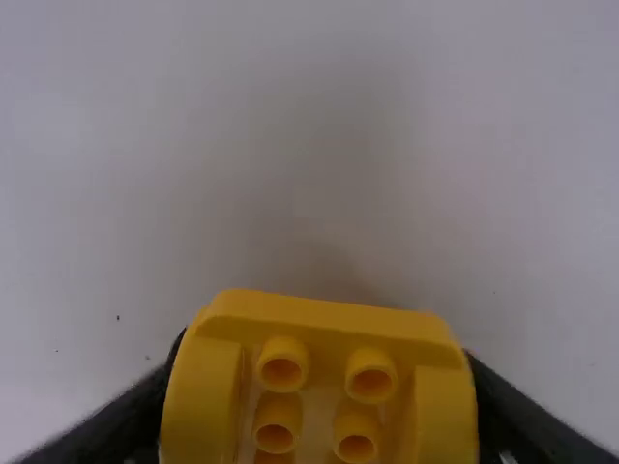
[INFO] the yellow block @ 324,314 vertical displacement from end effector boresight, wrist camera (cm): up by 2.5
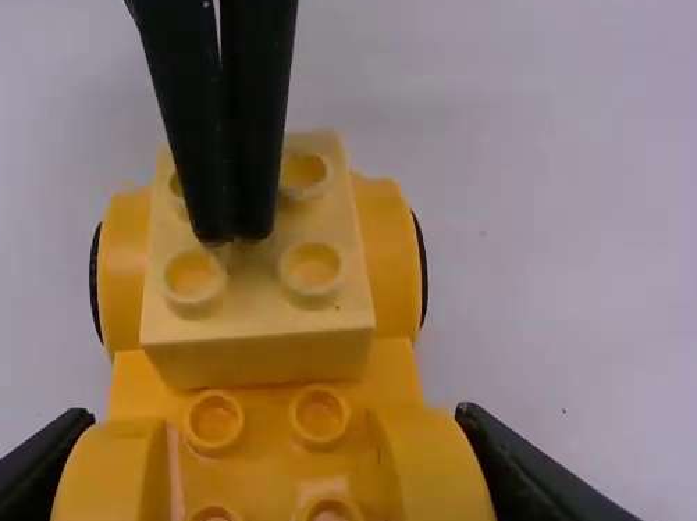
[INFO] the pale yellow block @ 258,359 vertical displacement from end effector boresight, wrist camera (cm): up by 2.0
